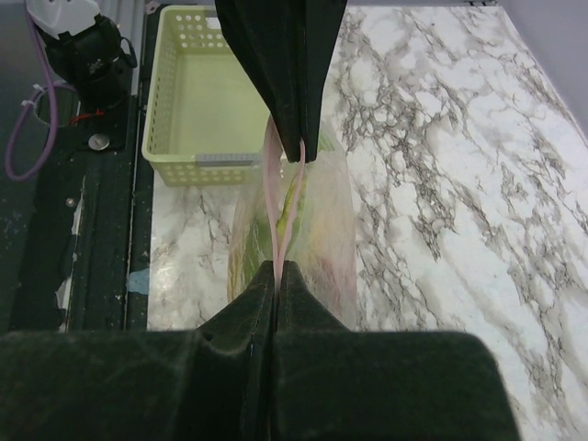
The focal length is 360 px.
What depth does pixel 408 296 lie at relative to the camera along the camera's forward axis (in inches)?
18.27

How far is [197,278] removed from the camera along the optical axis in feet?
1.490

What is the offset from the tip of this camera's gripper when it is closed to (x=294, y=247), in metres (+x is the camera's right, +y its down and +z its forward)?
(0.005, -0.009, 0.009)

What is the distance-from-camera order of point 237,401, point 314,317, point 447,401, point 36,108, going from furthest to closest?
point 36,108, point 314,317, point 237,401, point 447,401

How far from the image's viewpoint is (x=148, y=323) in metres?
0.426

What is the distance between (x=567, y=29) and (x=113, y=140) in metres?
0.798

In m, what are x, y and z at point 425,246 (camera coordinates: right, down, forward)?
(0.179, 0.033, 0.498)

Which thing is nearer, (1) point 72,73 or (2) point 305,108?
(2) point 305,108

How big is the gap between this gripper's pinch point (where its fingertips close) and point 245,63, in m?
0.098

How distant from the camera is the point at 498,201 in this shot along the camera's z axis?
540 mm

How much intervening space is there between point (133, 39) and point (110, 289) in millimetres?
459

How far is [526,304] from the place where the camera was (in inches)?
18.54

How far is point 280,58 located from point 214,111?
46.0 cm

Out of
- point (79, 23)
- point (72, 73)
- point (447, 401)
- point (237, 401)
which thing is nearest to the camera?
point (447, 401)

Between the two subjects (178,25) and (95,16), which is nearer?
(95,16)

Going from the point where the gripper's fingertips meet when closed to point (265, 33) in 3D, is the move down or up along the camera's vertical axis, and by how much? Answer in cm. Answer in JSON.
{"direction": "up", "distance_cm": 8.9}

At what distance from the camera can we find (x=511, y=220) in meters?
0.528

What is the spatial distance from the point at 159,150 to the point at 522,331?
1.738 feet

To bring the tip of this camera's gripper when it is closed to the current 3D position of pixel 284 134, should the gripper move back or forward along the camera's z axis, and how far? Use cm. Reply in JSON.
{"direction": "forward", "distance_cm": 2.0}

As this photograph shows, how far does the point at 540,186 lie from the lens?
560 millimetres

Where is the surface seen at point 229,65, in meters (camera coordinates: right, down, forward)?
(-0.116, -0.270, 0.619)

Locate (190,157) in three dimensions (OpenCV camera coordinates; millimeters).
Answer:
(-128, -79, 436)

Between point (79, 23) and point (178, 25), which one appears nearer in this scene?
point (79, 23)

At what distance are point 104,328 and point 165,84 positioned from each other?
35.3cm

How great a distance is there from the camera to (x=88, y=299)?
1.424 feet

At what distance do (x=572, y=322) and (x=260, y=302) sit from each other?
532 millimetres

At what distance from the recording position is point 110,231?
475mm
